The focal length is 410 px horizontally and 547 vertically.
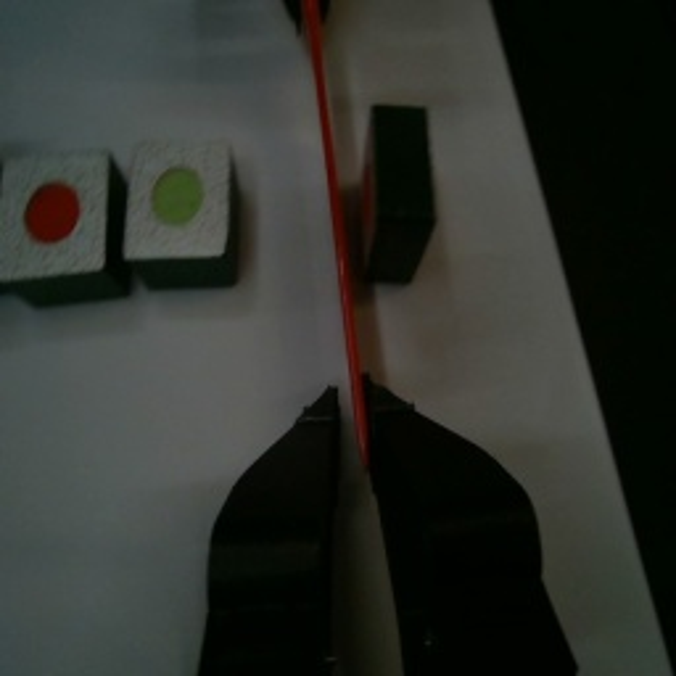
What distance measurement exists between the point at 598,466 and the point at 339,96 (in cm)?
14.3

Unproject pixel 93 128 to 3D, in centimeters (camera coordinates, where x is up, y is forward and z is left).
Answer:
(6.2, 15.8, 9.7)

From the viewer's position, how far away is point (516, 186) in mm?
164

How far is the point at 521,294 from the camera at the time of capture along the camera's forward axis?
152 millimetres

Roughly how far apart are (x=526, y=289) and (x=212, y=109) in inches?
5.26

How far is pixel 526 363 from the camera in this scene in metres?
0.145

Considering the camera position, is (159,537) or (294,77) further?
(294,77)

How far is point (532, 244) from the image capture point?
0.517ft

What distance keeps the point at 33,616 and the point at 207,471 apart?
2.23 inches

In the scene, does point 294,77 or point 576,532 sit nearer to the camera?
point 576,532

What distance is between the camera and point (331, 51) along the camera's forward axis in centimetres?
17.5

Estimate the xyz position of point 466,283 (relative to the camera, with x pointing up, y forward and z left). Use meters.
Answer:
(0.015, 0.152, -0.047)

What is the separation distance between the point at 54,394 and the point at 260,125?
10.4cm

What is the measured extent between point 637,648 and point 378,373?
100 millimetres

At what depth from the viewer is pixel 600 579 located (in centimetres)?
12.7

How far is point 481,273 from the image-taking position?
0.153 metres

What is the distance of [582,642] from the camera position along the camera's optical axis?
0.123 m

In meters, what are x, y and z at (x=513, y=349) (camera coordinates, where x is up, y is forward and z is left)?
(-0.003, 0.146, -0.062)

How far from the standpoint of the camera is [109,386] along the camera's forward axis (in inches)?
5.33

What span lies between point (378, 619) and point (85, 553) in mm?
90
